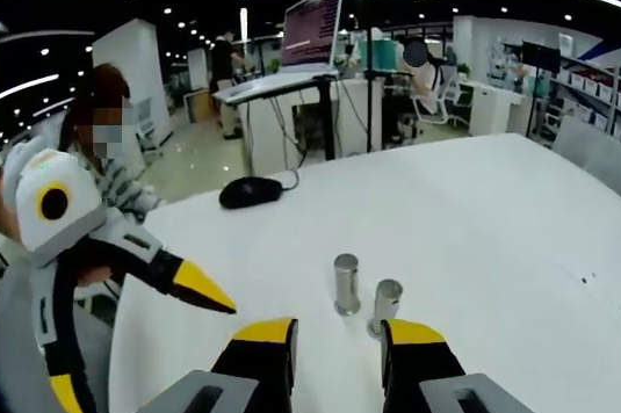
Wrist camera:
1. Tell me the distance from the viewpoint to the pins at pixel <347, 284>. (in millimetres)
roughly 196 mm
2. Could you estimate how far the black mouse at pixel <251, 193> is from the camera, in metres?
roughly 0.379 m
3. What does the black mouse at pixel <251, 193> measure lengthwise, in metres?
roughly 0.108 m
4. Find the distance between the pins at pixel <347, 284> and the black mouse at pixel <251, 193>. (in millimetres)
roughly 248 mm
